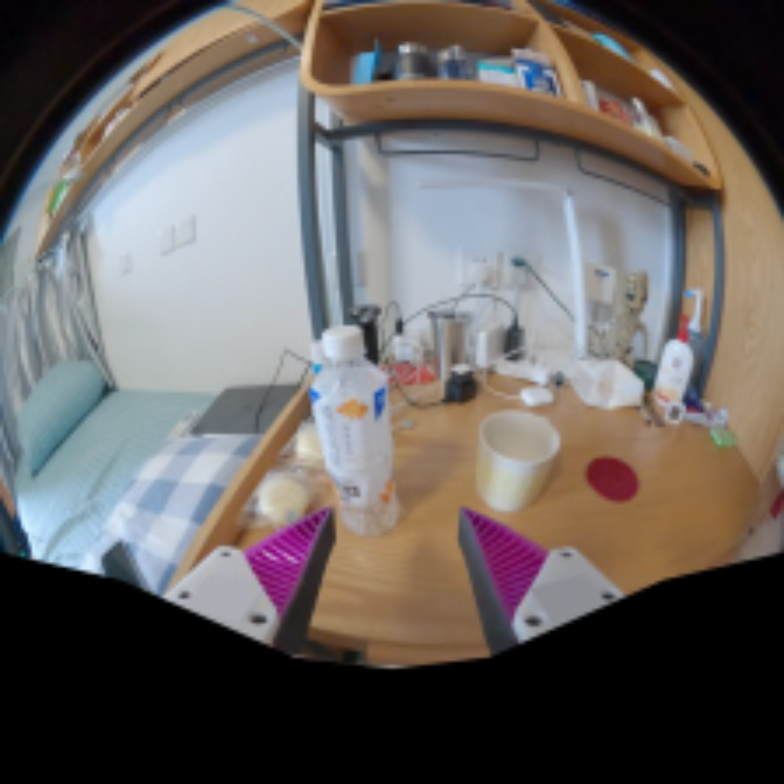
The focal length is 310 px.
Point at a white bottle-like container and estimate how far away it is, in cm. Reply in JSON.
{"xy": [348, 397], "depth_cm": 20.1}
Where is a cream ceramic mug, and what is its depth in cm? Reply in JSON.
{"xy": [519, 449], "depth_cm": 34.2}
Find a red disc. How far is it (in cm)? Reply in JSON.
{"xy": [610, 477], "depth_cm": 31.5}
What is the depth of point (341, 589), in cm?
23.3
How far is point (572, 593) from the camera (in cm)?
6.3
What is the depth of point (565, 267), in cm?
55.3
